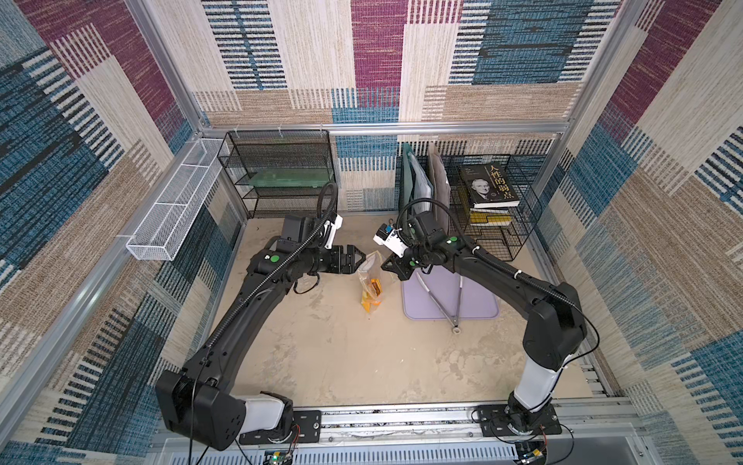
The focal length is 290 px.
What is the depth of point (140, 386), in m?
0.712
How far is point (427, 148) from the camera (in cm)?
103.4
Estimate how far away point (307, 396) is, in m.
0.802
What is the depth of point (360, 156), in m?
1.072
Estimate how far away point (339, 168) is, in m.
1.110
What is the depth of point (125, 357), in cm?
67.1
